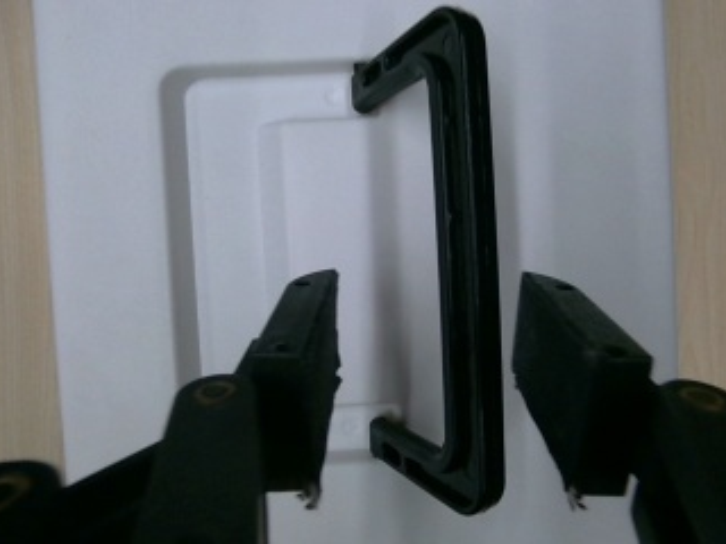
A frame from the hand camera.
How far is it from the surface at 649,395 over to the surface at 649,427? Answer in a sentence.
I get 4 mm.
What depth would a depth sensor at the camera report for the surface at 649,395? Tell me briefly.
Somewhere near 68 mm.
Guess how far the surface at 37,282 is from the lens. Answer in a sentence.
Its depth is about 278 mm.
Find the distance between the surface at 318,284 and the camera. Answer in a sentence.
I'd say 96 mm.
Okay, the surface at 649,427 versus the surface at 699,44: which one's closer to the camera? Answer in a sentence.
The surface at 649,427 is closer.
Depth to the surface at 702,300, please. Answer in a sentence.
I'd estimate 289 mm.
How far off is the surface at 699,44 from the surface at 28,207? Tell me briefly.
Just about 397 mm.
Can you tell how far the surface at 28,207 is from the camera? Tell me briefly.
Approximately 277 mm.
